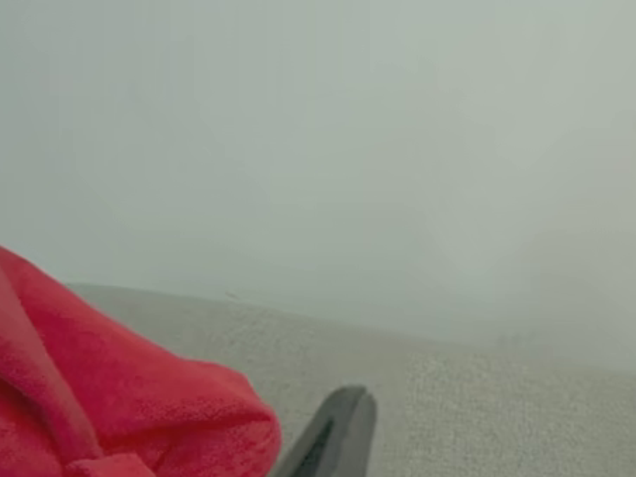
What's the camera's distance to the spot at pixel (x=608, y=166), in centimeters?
56.8 centimeters
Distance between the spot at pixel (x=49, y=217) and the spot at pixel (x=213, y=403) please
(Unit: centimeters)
48.6 centimeters
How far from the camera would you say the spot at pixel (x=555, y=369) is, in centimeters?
38.6 centimeters
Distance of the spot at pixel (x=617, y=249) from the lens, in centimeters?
59.6 centimeters
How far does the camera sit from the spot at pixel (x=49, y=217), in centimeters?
70.1 centimeters
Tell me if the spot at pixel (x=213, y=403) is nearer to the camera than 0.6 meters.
Yes
